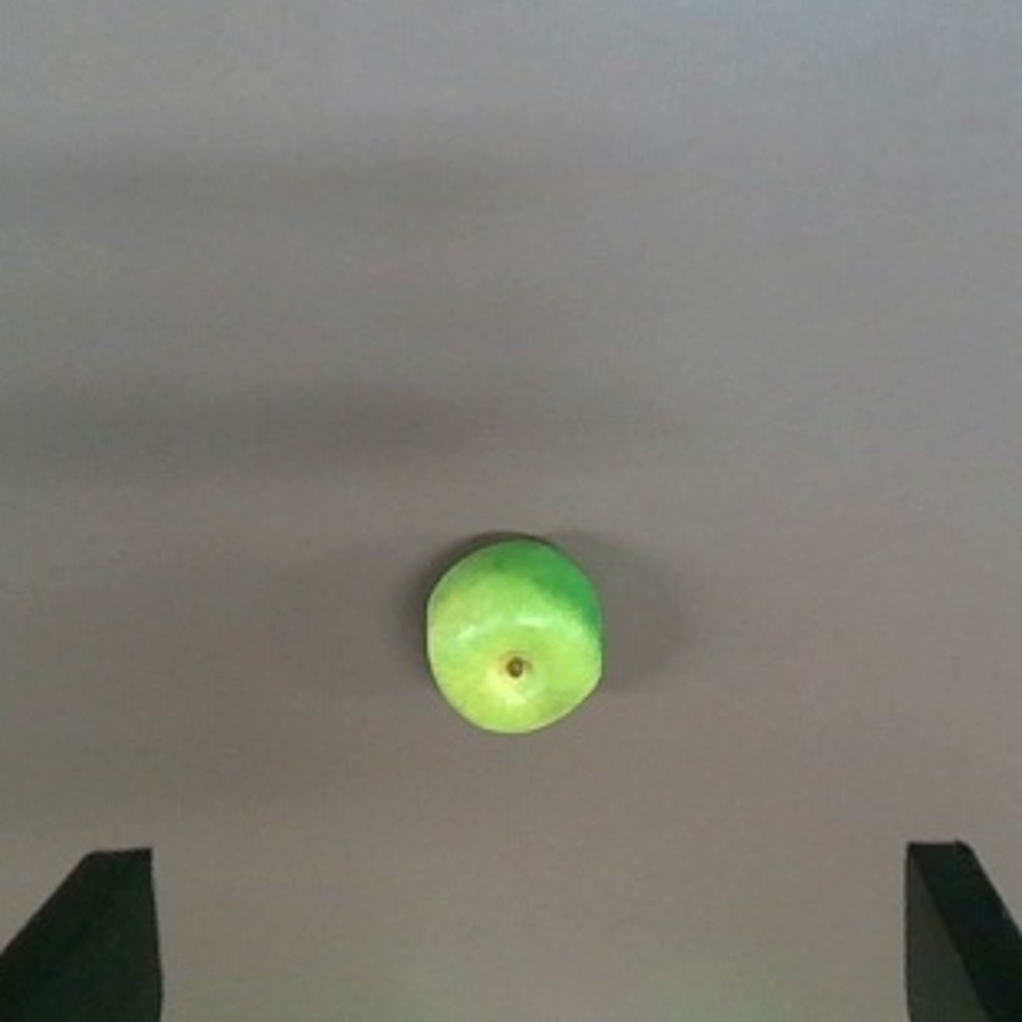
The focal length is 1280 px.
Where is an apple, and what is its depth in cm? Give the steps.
Pixel: (517, 606)
Endpoints: (515, 540), (515, 731)
Size in the image = 731 - 540 = 191 px
Real size ~ 8.2 cm
Depth = focal length * real size / size in the image = 1280 * 8.2 / 191 = 55.0 cm
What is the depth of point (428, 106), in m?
0.54
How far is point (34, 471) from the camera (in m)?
0.58
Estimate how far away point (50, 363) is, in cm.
56.6
